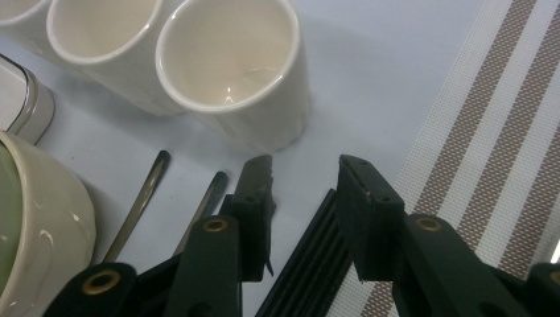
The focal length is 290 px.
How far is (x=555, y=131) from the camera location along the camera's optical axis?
14.9cm

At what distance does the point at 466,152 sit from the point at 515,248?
2.03 inches

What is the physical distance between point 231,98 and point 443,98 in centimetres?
12.6

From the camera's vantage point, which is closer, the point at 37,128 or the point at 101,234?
the point at 101,234

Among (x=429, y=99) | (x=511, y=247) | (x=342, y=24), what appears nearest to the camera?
(x=511, y=247)

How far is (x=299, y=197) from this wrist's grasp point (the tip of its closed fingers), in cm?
5.4

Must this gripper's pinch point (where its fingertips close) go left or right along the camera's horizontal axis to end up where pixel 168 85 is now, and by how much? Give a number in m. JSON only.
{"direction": "left", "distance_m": 0.055}

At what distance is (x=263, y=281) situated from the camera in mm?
157

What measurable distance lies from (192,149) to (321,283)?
11.1 centimetres

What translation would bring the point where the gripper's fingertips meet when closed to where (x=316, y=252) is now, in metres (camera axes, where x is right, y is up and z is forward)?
(0.010, -0.043, 0.040)

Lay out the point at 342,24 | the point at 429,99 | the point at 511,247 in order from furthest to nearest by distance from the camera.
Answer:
1. the point at 342,24
2. the point at 429,99
3. the point at 511,247

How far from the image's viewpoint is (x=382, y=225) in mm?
71

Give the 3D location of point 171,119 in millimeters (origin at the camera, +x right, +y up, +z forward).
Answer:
(-73, 27, 193)

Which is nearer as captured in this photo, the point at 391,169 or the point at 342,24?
the point at 391,169

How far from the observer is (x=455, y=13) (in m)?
0.175

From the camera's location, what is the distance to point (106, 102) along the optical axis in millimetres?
207

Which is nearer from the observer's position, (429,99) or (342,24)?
(429,99)

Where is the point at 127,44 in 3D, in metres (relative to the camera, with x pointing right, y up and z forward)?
(-0.068, 0.051, 0.127)

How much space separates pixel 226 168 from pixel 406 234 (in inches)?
4.99

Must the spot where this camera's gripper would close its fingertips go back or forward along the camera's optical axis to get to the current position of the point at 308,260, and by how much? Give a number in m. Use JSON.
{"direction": "forward", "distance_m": 0.040}

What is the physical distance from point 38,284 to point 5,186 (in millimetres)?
47

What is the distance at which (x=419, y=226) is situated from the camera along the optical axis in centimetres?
6.7

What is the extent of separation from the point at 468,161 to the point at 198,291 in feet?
0.510

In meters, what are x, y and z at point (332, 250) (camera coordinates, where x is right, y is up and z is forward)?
(0.028, -0.048, 0.152)

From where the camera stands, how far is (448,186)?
0.497ft

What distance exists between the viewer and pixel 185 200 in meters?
0.177

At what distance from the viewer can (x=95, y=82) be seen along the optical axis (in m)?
0.211
